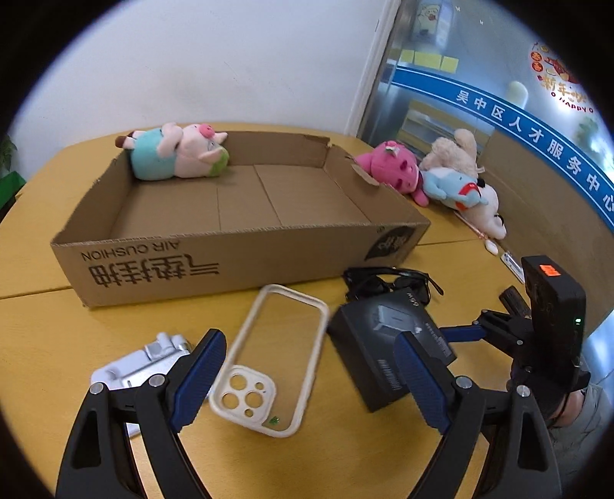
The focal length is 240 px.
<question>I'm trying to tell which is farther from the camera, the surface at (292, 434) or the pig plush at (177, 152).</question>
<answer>pig plush at (177, 152)</answer>
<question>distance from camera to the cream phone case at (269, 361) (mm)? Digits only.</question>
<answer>198</answer>
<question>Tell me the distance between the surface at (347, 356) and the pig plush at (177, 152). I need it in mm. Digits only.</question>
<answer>381</answer>
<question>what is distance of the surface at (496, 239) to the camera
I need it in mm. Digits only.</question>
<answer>556</answer>
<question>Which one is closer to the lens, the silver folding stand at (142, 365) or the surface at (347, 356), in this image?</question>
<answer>silver folding stand at (142, 365)</answer>
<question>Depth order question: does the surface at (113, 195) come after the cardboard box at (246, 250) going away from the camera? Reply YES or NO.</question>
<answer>YES.</answer>
